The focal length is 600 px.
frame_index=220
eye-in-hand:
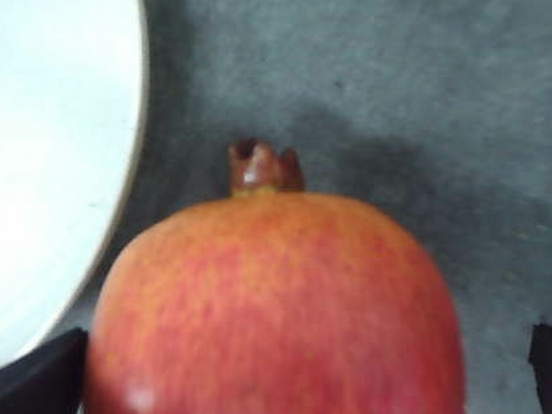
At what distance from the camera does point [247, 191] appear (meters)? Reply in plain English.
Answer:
Estimated at 0.117 m.
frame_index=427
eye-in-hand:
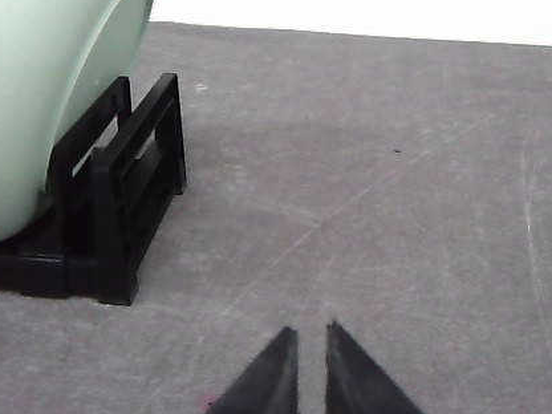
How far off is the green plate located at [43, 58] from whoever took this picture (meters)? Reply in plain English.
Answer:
I'd estimate 0.225 m.
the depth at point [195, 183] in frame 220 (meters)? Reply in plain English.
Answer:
I'd say 0.170 m.
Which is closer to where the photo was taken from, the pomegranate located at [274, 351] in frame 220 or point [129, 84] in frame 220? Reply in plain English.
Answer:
The pomegranate located at [274, 351] in frame 220, I think.
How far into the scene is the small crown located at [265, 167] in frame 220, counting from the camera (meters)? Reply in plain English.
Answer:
0.119 m or so.
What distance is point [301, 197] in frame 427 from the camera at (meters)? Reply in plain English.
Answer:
It's about 0.392 m away.
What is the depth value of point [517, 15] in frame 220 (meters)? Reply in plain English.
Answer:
About 0.151 m from the camera.
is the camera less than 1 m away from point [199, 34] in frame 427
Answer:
Yes.
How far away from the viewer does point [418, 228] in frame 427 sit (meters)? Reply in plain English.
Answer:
It's about 0.365 m away.
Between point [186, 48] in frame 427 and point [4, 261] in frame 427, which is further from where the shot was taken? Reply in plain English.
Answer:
I think point [186, 48] in frame 427.
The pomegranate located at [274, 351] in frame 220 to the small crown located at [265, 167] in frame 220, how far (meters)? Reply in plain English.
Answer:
It comes to 0.040 m.
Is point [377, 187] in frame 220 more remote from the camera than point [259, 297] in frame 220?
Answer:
Yes.
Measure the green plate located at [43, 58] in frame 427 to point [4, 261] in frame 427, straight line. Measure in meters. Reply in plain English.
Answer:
Looks like 0.120 m.
